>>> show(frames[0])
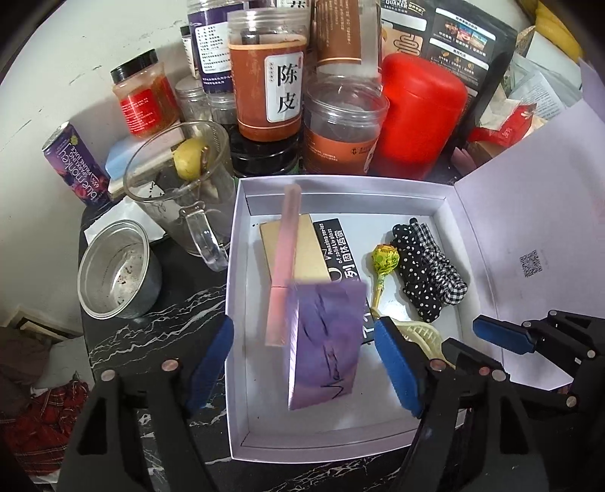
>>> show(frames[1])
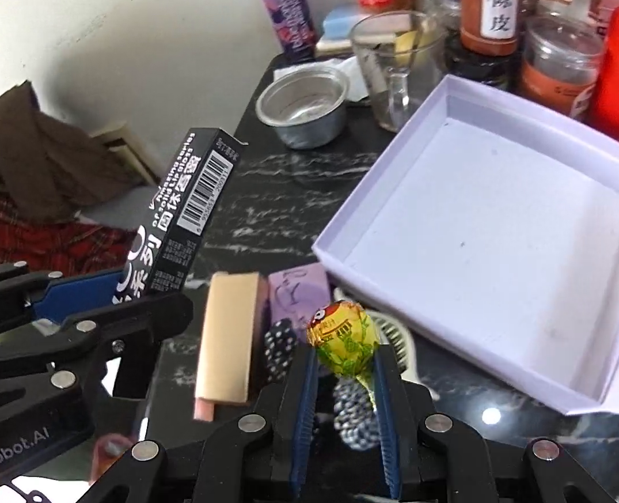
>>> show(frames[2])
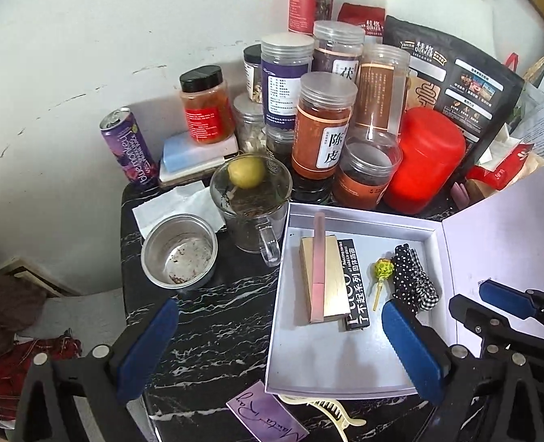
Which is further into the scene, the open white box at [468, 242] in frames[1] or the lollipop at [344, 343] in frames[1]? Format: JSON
{"result": "open white box"}
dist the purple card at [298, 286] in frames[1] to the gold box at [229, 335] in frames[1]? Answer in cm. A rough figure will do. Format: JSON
{"result_cm": 7}
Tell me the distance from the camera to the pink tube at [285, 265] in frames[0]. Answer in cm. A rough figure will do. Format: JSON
{"result_cm": 17}
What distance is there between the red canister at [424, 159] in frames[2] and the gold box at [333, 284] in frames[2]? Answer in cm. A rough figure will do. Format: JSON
{"result_cm": 20}
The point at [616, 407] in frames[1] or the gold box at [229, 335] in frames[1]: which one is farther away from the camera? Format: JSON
{"result": "gold box at [229, 335] in frames[1]"}
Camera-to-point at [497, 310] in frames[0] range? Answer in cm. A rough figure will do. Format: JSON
{"result_cm": 15}
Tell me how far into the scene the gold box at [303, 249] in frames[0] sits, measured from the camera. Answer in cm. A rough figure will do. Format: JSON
{"result_cm": 18}
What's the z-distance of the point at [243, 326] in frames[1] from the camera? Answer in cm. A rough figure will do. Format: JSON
{"result_cm": 26}
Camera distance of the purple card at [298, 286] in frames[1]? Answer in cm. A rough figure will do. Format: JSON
{"result_cm": 28}
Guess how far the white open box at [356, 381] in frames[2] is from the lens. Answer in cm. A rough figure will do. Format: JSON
{"result_cm": 24}
